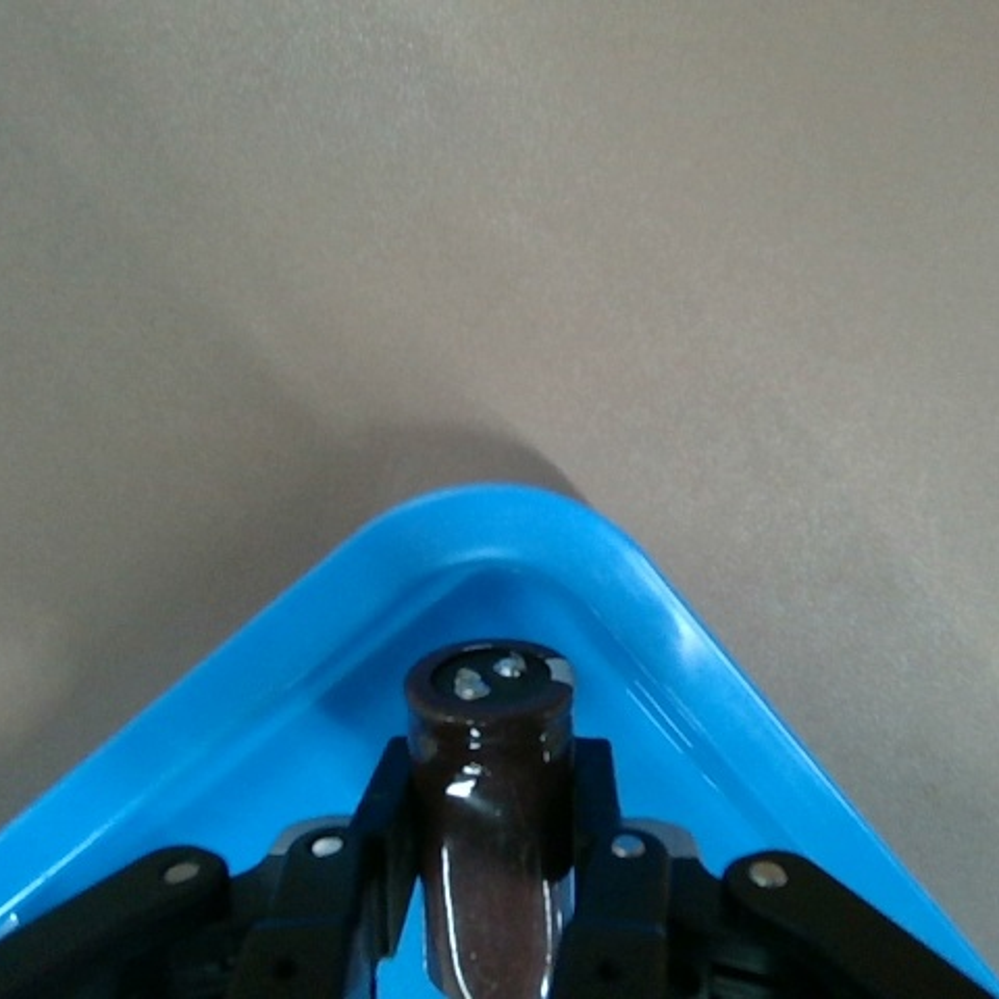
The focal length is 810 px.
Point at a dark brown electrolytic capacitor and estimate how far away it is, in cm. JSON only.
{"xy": [490, 758], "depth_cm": 12.7}
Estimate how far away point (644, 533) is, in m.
0.173
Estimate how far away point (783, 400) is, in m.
0.168
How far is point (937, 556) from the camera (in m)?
0.176
